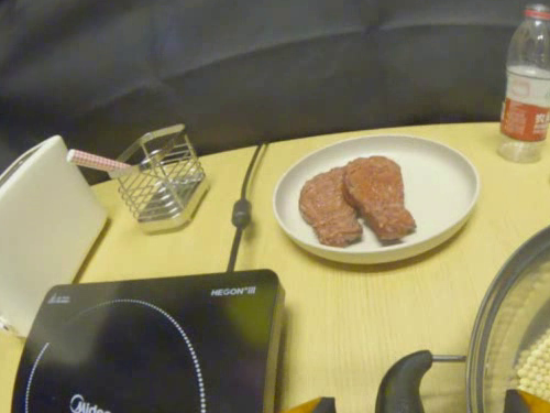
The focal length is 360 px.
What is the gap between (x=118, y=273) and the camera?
1.224ft

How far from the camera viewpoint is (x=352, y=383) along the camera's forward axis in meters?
0.193

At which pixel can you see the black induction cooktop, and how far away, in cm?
(138, 378), 19.0 cm

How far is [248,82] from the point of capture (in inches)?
18.22

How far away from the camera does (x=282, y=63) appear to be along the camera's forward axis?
43.6cm

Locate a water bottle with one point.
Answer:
(530, 87)

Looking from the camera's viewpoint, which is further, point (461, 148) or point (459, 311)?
point (461, 148)

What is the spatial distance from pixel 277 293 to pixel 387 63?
0.355 metres

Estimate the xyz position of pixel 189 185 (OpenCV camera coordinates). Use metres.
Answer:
(-0.111, -0.031, 0.441)

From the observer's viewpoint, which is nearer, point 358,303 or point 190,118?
point 358,303

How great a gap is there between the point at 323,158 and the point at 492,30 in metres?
0.285

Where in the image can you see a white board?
(22,235)

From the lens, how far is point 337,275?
10.78 inches

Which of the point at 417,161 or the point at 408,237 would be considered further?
the point at 417,161

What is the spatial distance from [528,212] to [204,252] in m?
0.320

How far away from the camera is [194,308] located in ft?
0.737

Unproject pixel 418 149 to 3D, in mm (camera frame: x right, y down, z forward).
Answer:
(146, -72, 344)

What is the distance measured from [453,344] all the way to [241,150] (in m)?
0.431

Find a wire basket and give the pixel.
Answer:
(163, 178)

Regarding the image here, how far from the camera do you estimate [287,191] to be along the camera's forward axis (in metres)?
0.352

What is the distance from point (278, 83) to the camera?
0.457m
